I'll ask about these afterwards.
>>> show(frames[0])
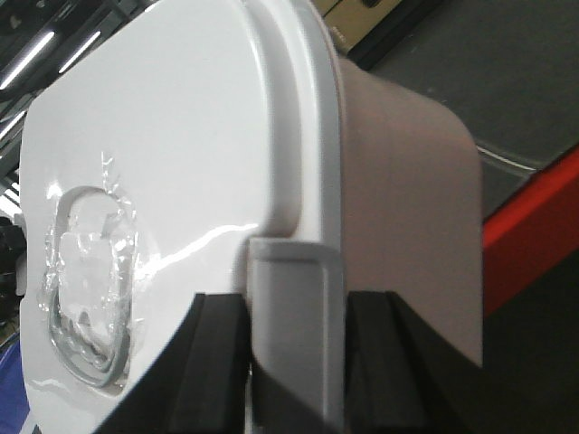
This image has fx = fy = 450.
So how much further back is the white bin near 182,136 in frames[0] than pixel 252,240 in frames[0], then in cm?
2.9 centimetres.

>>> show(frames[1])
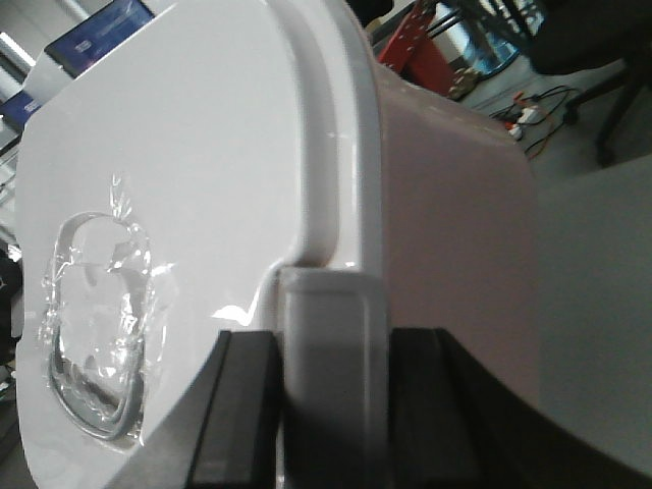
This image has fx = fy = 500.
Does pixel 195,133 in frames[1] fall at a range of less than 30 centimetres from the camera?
Yes.

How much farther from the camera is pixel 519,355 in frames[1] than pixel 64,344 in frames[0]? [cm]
4.6 centimetres.

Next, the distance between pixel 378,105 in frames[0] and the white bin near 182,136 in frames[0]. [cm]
6.1 centimetres.

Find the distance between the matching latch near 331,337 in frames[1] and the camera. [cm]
9.5 centimetres.

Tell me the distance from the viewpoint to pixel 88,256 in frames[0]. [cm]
17.8 centimetres.

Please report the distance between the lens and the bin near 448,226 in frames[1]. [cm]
19.0 centimetres.

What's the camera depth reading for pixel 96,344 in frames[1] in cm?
21.7 centimetres.

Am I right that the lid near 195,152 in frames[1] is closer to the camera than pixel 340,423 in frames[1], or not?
No.

